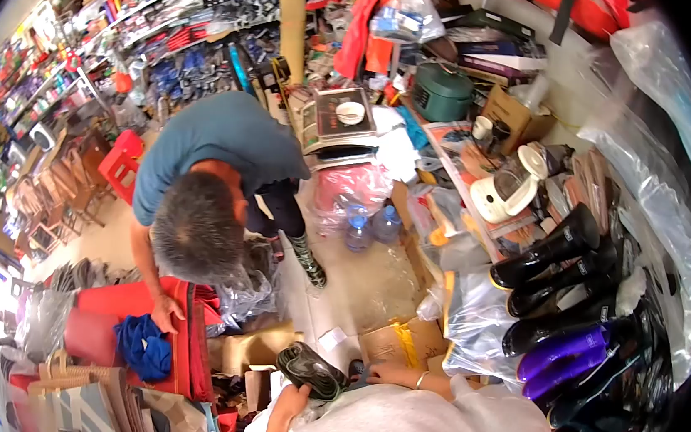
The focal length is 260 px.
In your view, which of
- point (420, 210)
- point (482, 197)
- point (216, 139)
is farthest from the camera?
point (420, 210)

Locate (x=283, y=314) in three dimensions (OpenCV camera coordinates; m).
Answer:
(-0.329, 0.524, 1.270)

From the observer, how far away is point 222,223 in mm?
387

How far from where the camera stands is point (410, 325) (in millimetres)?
951

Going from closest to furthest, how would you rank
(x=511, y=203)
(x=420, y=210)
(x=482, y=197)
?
(x=511, y=203)
(x=482, y=197)
(x=420, y=210)

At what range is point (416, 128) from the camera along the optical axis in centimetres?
113.7

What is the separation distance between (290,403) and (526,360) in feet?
2.084

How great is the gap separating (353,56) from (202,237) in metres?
0.983

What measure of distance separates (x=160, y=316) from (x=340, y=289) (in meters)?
1.015

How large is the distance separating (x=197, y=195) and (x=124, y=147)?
7.411ft

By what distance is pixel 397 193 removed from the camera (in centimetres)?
125.4

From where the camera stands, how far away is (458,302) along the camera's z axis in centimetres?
81.9

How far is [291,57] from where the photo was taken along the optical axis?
209.9 centimetres

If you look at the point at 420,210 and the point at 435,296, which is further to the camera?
the point at 420,210

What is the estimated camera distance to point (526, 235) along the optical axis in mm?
756

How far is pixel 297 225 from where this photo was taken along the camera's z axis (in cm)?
114.4

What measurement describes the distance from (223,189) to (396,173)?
3.051 feet

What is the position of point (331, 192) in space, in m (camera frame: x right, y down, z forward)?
(-0.068, -0.117, 1.256)

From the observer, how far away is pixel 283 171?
60.2 cm

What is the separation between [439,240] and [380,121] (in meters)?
0.578

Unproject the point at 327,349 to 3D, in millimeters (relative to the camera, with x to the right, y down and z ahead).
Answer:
(-89, 722, 1245)
